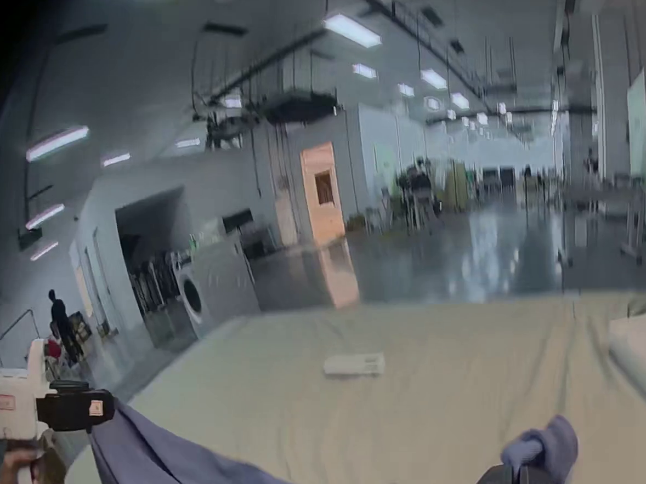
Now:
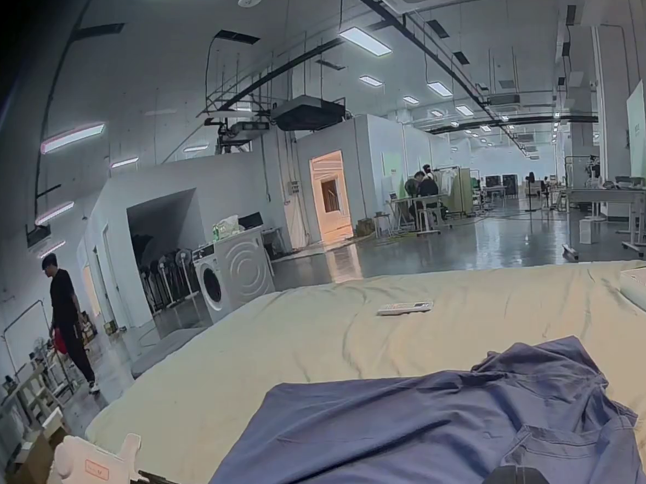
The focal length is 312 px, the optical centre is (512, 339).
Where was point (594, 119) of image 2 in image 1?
[593, 111]
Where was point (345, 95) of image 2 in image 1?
[337, 85]
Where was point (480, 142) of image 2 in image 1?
[477, 133]
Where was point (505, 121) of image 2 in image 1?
[502, 112]
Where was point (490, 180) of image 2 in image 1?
[487, 172]
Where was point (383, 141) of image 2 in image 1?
[376, 133]
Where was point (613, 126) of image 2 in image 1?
[612, 119]
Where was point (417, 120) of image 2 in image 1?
[412, 111]
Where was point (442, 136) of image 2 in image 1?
[439, 127]
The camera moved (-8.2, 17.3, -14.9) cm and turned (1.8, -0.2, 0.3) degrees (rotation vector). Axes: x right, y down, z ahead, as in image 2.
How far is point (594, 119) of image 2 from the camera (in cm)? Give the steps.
Same point in image 1: (593, 111)
Lens distortion: too large to triangulate
Depth by eye ≈ 548.8 cm
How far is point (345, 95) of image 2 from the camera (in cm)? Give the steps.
Same point in image 1: (337, 85)
Lens distortion: too large to triangulate
Depth by eye ≈ 514.4 cm
